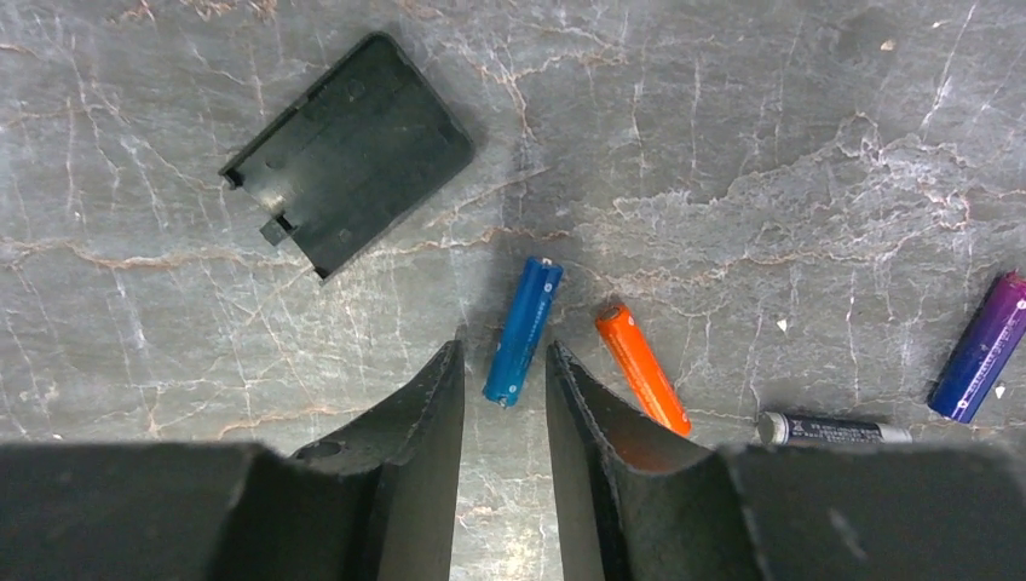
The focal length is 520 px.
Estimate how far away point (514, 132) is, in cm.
13.6
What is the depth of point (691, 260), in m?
0.15
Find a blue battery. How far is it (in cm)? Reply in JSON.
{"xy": [543, 272], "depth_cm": 13.9}
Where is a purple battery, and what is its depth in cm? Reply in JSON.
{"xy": [995, 332], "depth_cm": 14.3}
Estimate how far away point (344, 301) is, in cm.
14.9
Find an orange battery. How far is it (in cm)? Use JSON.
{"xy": [614, 323], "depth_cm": 14.6}
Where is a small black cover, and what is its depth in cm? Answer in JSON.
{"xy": [364, 145], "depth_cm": 13.4}
